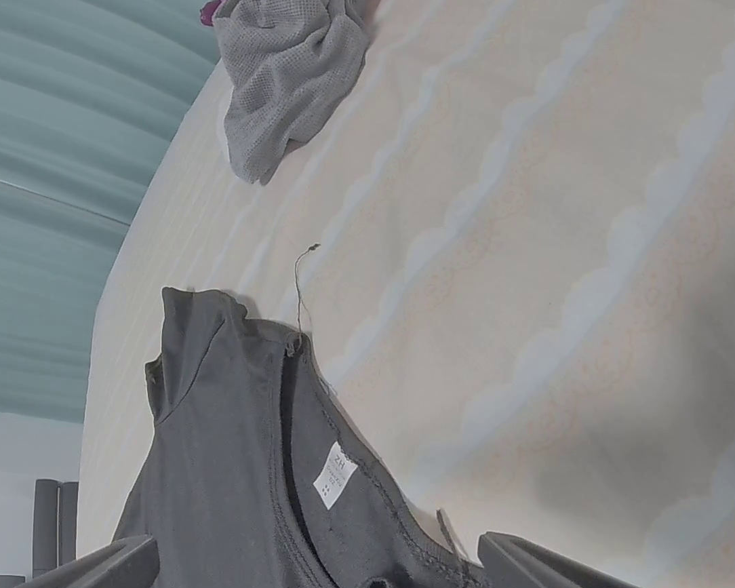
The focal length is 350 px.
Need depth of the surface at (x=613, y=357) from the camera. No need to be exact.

Roughly 0.11 m.

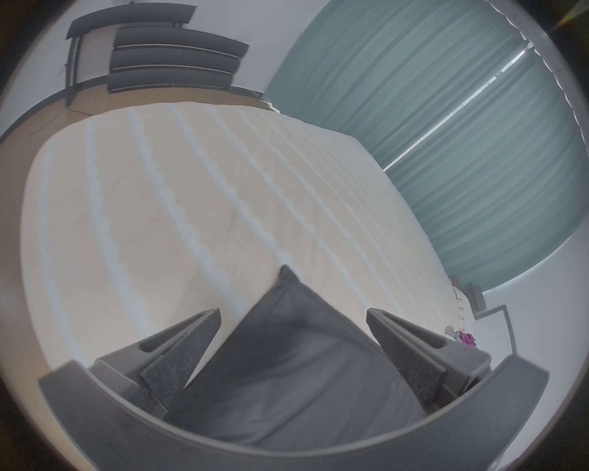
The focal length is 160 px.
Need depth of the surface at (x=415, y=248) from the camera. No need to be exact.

Roughly 0.60 m.

